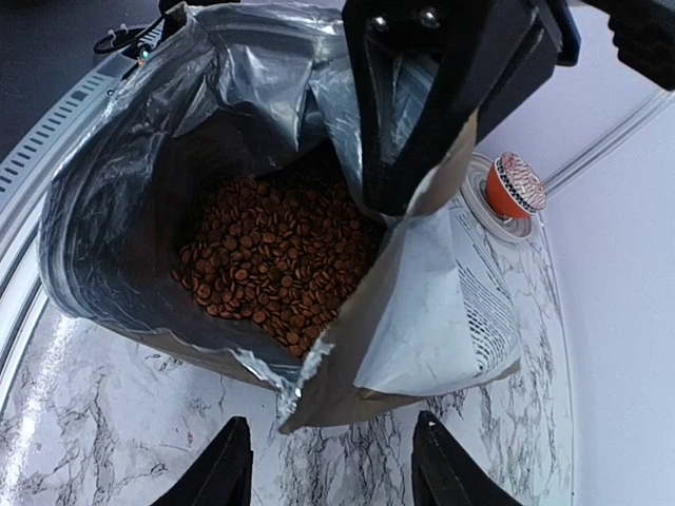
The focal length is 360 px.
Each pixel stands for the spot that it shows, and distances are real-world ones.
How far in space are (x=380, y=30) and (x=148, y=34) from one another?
463 millimetres

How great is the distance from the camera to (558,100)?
584mm

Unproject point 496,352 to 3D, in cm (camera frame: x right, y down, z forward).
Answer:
(6.9, 4.2, 13.5)

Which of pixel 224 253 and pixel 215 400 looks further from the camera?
pixel 215 400

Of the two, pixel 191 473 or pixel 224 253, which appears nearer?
pixel 191 473

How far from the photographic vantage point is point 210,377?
0.270 m

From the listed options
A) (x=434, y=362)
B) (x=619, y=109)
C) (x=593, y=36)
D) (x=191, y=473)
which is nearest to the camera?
(x=191, y=473)

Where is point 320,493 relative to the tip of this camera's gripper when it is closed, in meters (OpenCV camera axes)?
(-0.008, 0.154, 0.167)

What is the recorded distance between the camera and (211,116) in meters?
0.171

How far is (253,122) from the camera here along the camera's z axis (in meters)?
0.181

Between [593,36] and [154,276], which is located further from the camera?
[593,36]

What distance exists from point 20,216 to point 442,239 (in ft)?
1.110

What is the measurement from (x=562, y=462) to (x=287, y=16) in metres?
0.627

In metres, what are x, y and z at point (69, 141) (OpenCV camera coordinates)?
(-0.267, -0.112, 0.298)

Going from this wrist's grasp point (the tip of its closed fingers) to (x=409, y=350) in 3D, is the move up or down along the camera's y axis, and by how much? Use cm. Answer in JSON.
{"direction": "up", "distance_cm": 1.9}

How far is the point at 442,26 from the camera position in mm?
89

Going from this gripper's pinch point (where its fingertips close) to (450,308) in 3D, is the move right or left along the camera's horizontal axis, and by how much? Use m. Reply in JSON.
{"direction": "right", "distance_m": 0.042}

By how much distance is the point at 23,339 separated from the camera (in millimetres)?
206

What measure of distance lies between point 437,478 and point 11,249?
0.340m

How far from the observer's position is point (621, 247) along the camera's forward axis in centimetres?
52.8

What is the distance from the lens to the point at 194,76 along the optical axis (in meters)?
0.146

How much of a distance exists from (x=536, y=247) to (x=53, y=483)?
2.578ft

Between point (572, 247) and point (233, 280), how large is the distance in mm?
704

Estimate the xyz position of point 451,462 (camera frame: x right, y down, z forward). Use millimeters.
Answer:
(27, 46, 67)

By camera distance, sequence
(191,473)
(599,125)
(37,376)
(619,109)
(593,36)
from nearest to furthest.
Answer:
(191,473)
(37,376)
(593,36)
(619,109)
(599,125)

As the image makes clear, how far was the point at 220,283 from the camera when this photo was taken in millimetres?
219

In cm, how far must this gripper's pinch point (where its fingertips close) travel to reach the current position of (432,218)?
7.5
